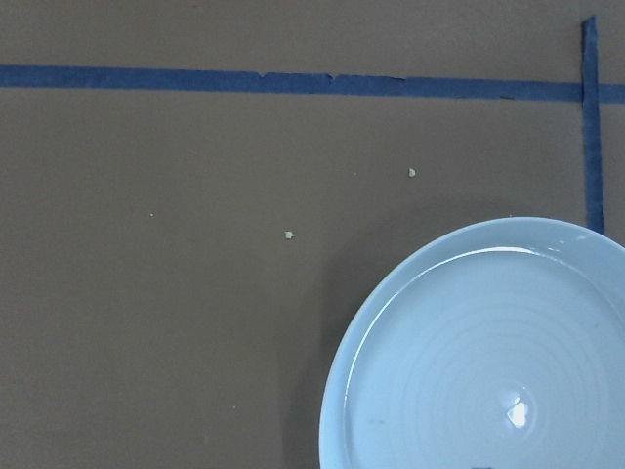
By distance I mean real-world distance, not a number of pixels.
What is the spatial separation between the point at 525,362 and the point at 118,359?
187 millimetres

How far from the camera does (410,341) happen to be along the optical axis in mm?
210

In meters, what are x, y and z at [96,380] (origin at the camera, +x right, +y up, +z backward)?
(-0.093, -0.062, -0.196)

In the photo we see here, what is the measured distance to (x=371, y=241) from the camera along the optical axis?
21.3 centimetres

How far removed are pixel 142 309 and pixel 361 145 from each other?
0.406 feet

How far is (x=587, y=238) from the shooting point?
0.21 metres

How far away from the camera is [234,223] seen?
0.20m

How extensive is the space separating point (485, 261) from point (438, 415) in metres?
0.07

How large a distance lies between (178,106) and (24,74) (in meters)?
0.07

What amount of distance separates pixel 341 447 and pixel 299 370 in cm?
3.9

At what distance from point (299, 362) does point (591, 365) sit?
0.14m

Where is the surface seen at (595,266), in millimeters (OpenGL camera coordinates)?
(136, -14, -218)

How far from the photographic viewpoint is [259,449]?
0.20 m

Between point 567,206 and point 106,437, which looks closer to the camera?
point 106,437

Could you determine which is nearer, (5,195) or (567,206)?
(5,195)

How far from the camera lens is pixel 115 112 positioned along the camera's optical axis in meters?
0.20

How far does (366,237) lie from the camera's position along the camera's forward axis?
0.21 metres

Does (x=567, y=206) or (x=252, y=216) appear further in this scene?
(x=567, y=206)

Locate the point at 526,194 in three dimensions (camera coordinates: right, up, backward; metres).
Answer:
(0.106, 0.021, -0.225)

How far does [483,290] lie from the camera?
21.4 cm

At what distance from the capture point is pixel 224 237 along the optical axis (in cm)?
20.4
